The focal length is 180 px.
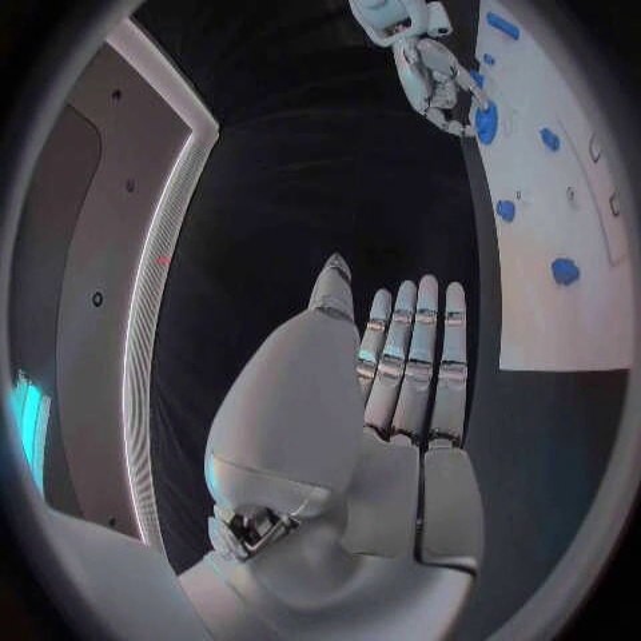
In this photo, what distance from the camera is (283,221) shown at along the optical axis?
28.36 inches

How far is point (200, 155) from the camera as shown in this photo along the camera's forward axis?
0.908 meters

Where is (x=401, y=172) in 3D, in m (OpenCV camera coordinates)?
(0.324, -0.478, 0.603)

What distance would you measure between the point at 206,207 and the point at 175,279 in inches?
15.25

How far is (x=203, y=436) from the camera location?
2.201 feet

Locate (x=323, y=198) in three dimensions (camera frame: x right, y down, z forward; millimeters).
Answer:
(9, -404, 692)

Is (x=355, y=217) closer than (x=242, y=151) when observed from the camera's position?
Yes

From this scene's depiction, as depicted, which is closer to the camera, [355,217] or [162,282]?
[355,217]

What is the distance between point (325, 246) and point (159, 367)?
1086 mm

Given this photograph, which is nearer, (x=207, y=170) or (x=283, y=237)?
(x=283, y=237)

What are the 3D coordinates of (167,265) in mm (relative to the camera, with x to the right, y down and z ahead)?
(-981, -279, 890)

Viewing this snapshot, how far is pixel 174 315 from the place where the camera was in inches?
32.19

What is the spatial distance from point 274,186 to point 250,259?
31.9 cm

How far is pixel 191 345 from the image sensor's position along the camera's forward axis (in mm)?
754

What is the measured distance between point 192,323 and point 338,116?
116.8cm

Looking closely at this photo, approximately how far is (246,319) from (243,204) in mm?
483

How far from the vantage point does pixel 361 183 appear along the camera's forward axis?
2.153 feet

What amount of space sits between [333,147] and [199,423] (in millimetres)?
1231

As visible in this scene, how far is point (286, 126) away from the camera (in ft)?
2.740

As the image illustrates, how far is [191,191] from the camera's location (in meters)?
0.923

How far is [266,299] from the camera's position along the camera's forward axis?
2.238ft
